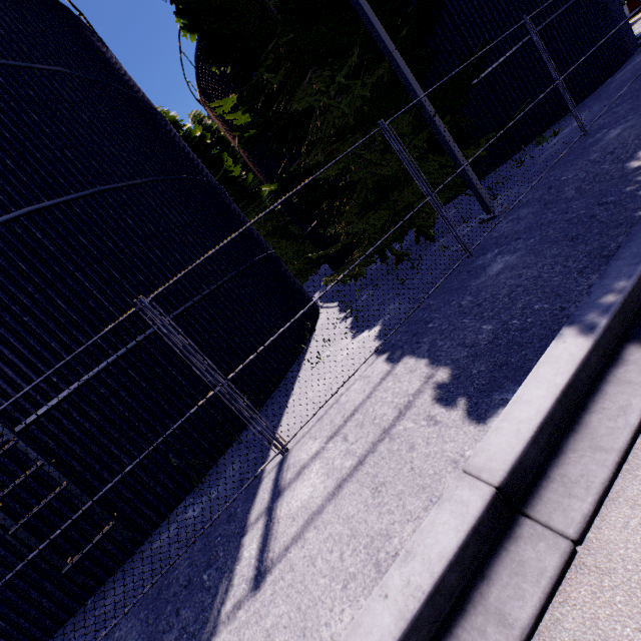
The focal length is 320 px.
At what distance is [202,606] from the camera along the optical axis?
11.9 ft

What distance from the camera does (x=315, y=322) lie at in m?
11.3

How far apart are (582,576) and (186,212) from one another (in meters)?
9.55

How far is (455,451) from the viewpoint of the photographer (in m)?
3.33

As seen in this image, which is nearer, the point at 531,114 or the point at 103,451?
the point at 103,451

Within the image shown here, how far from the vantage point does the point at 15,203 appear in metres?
5.97

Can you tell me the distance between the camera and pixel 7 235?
5.78 m

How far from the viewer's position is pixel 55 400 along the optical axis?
5.61 m

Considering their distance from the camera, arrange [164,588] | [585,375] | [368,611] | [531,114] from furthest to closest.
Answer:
[531,114] > [164,588] > [585,375] > [368,611]

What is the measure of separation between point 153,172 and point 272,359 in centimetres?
581

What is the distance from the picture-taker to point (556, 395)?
8.18 ft

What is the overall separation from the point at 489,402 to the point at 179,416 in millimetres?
5756

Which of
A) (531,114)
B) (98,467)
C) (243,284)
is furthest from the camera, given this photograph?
(531,114)

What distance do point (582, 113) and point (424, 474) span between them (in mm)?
12898

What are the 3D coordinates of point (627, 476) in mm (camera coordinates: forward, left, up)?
(2029, -1944, -986)

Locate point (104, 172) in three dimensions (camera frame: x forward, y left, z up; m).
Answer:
(7.32, 4.93, 3.37)

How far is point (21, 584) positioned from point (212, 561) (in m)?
3.85

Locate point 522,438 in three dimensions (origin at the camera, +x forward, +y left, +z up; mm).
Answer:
(2383, -1500, -875)

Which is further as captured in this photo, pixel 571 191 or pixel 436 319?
pixel 571 191

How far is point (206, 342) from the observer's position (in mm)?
7418

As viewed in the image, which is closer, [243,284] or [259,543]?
[259,543]

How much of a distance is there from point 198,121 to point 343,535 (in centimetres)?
2921

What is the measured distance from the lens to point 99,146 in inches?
297
